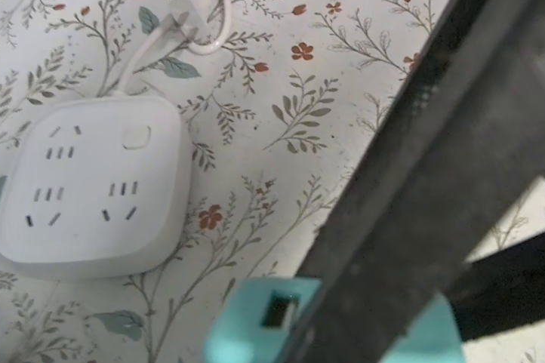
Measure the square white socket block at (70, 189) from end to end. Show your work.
Real span ≈ 10.5 cm
Opposite edges: (3, 192), (189, 184)
Span in the image = √((189 − 3)² + (192 − 184)²) = 186 px
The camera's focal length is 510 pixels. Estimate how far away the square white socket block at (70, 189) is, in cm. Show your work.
Depth = focal length × real span ÷ span in the image = 510 × 10.5 ÷ 186 = 28.8 cm
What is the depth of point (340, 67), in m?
0.355
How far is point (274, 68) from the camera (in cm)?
35.9
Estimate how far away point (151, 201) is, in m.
0.280
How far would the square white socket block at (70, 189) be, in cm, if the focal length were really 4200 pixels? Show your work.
Depth = focal length × real span ÷ span in the image = 4200 × 10.5 ÷ 186 = 237.1 cm
